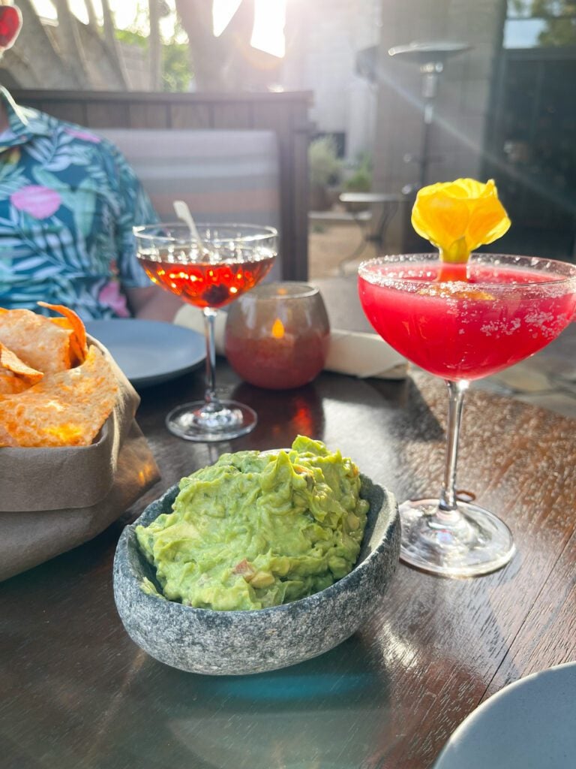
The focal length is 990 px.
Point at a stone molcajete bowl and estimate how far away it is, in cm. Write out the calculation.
Location: (256, 626)
Opposite edges: (125, 626), (390, 580)
Span in the image = √((390 − 125)² + (626 − 580)²) = 269 px
Physical span ≈ 13.9 cm
Distance from the camera = focal length × physical span ÷ span in the image = 990 × 13.9 ÷ 269 = 51.2 cm
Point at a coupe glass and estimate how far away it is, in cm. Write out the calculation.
Location: (207, 292)
Opposite edges: (204, 224), (212, 440)
Span in the image = √((212 − 204)² + (440 − 224)²) = 216 px
Physical span ≈ 17.7 cm
Distance from the camera = focal length × physical span ÷ span in the image = 990 × 17.7 ÷ 216 = 81.1 cm
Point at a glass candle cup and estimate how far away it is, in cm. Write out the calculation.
Location: (278, 335)
Opposite edges: (249, 381), (309, 285)
Span in the image = √((309 − 249)² + (381 − 285)²) = 113 px
Physical span ≈ 9.4 cm
Distance from the camera = focal length × physical span ÷ span in the image = 990 × 9.4 ÷ 113 = 82.4 cm
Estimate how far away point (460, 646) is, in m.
0.559
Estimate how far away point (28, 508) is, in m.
0.581
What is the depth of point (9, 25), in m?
1.151
